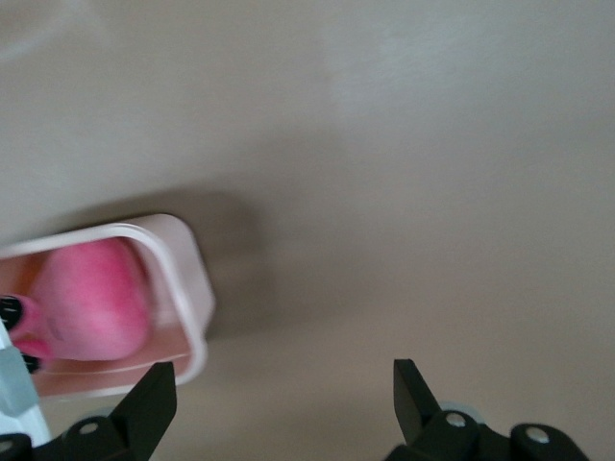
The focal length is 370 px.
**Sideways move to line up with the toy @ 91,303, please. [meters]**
Left by 0.273 m

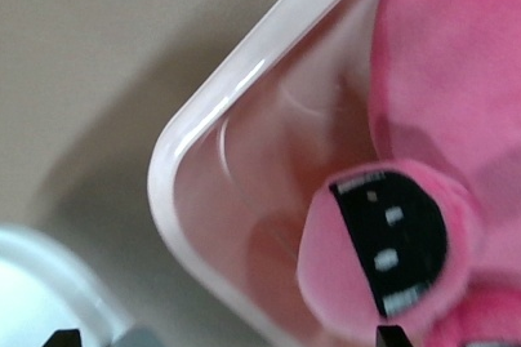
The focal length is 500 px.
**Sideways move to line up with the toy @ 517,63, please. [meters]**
Right by 0.091 m

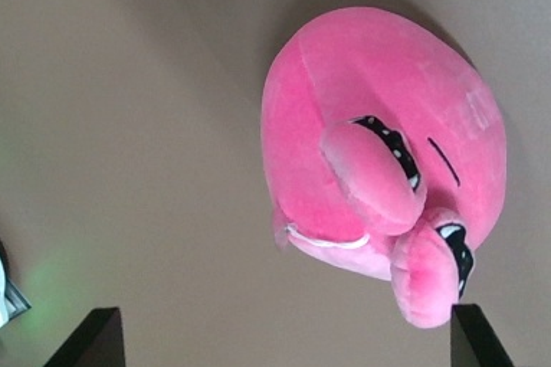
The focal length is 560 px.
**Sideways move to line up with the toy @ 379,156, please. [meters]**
Right by 0.036 m

